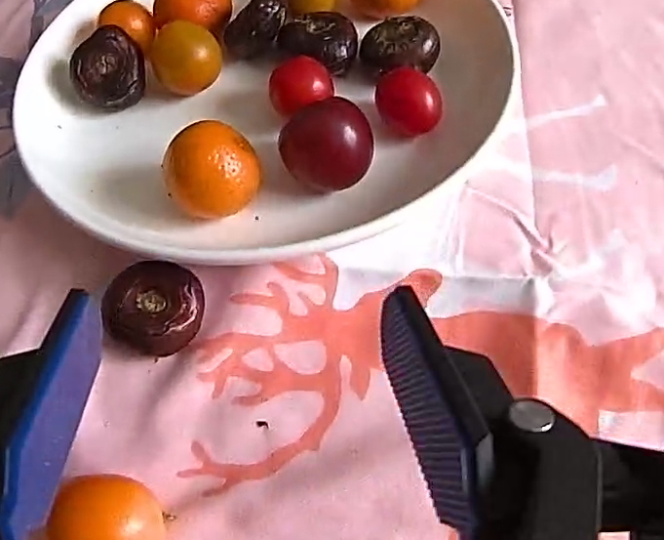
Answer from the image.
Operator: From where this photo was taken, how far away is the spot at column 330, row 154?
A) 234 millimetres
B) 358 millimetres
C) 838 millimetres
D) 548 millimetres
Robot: A)
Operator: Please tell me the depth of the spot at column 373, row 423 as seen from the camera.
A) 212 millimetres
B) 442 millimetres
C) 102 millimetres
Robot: A)
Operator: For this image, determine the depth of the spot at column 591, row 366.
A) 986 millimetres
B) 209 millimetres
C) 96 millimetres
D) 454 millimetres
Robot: B)
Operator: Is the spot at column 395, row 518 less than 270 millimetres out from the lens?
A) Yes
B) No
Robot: A)
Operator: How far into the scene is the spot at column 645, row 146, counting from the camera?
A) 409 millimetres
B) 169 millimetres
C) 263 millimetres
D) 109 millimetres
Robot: C)
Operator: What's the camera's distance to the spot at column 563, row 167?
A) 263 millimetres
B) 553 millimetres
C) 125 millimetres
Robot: A)
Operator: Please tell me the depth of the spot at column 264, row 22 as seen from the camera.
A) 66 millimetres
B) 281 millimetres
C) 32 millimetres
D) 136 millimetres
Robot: B)
